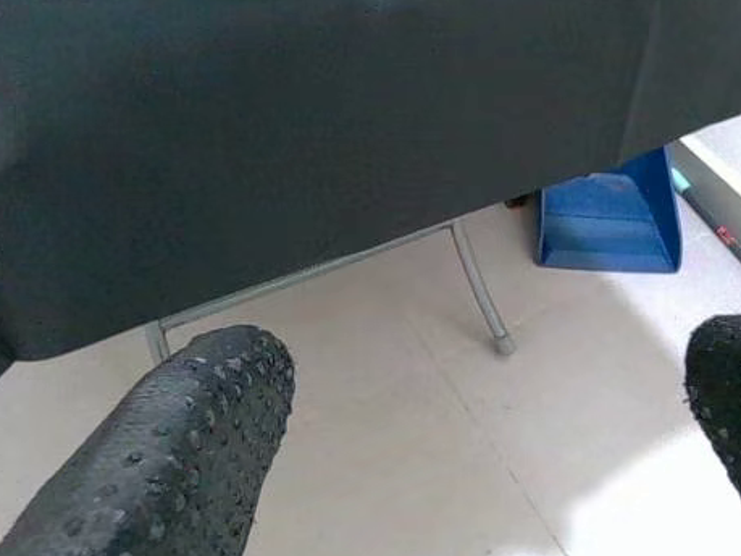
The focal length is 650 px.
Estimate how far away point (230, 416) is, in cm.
7.7
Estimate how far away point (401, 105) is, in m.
0.276
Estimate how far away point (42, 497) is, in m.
0.061
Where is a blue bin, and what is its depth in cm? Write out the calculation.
Location: (611, 215)
Endpoints: (535, 213), (677, 209)
Span in the image = sqrt((677 - 535)**2 + (213 - 209)**2) = 142 px
Real span ~ 21.0 cm
Distance = focal length * real span / span in the image = 650 * 21.0 / 142 = 96.1 cm
